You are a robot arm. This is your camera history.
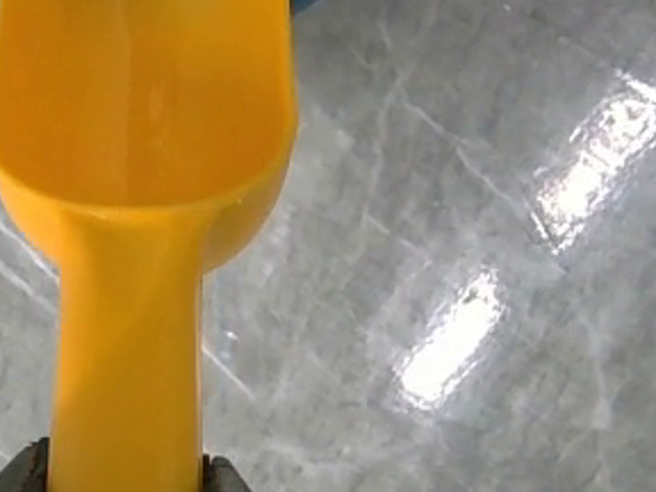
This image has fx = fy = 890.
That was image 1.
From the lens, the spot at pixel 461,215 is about 10.6 in away.
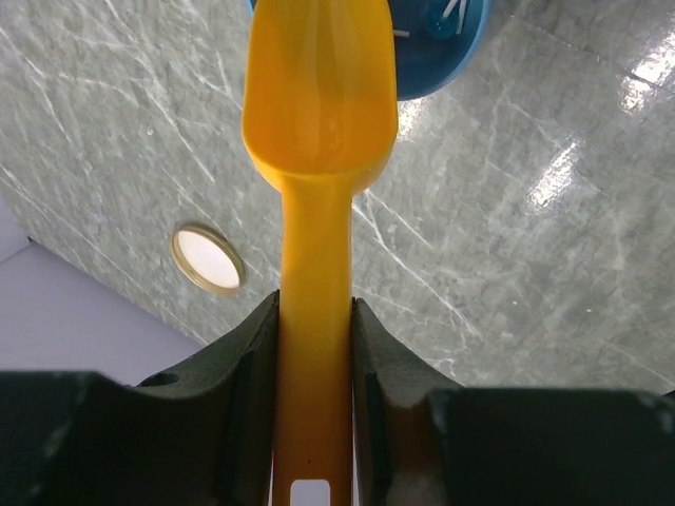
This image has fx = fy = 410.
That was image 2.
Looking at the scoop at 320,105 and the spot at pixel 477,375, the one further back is the spot at pixel 477,375.
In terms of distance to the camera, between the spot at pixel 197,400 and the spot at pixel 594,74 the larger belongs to the spot at pixel 594,74.
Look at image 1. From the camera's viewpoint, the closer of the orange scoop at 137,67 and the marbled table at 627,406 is the orange scoop.
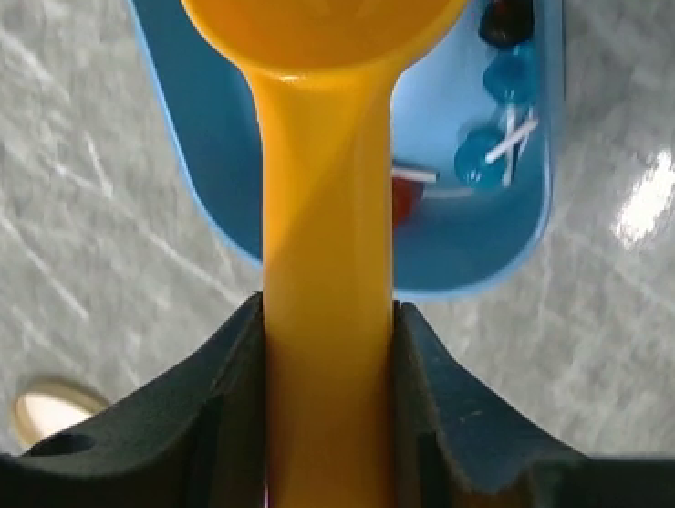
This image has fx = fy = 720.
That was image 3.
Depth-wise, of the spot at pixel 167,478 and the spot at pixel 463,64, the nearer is the spot at pixel 167,478.
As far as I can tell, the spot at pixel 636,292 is 8.9 in from the camera.
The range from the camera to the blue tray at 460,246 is 7.9 in.
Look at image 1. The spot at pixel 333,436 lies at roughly 11.9 in from the camera.
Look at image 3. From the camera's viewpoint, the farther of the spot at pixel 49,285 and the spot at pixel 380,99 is the spot at pixel 49,285.
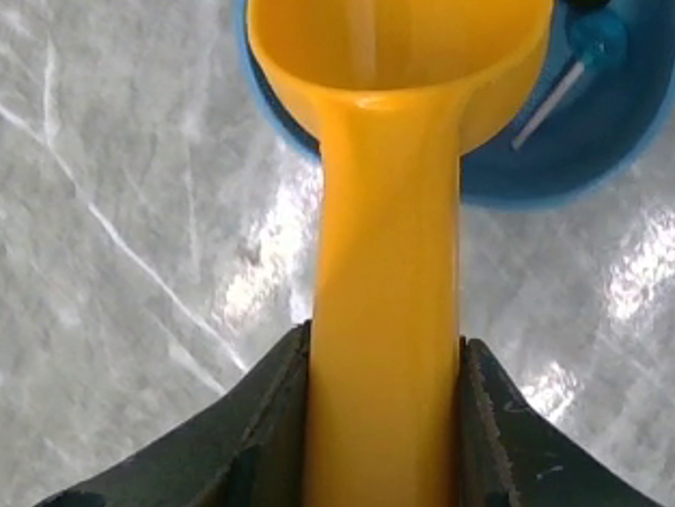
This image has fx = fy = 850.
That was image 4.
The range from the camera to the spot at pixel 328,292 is 5.0 in.
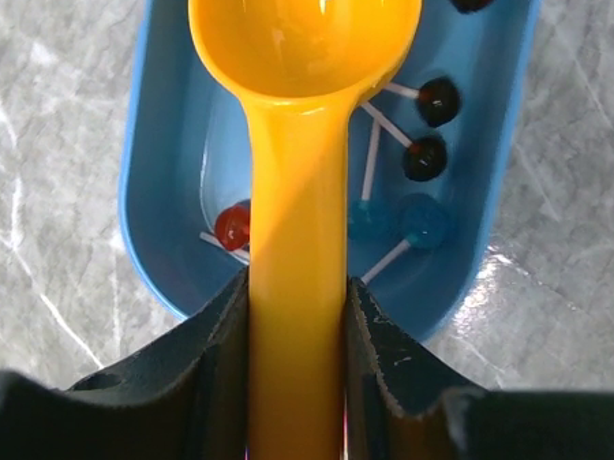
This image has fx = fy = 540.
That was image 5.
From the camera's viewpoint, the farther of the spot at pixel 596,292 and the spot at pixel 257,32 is the spot at pixel 596,292.
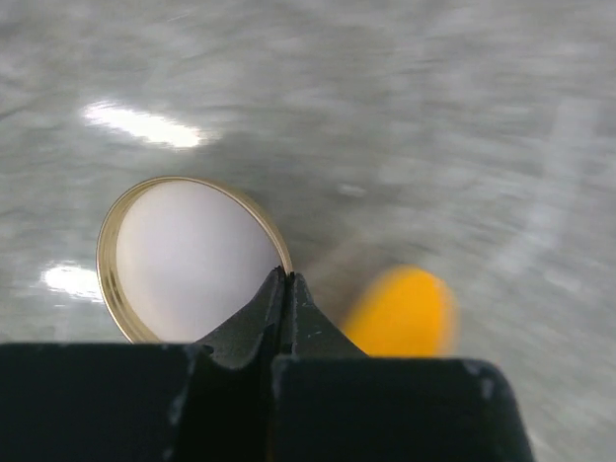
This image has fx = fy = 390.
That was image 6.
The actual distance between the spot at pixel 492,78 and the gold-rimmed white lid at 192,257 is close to 8.2 in.
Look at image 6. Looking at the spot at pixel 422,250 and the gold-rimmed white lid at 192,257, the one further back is the spot at pixel 422,250.
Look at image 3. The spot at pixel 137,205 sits 11.3 in from the camera.
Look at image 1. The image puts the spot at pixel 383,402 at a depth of 11.6 in.
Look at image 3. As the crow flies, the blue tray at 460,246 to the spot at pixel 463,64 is 2.0 in.
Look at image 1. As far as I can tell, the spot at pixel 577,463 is 11.6 in from the camera.
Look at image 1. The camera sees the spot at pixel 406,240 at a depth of 10.8 in.
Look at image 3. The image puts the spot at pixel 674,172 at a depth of 7.7 in.
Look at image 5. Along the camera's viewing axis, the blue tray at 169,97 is 6.4 in out.
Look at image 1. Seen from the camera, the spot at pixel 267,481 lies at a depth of 12.4 in.
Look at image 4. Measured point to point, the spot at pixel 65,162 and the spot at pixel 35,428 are 3.6 in apart.
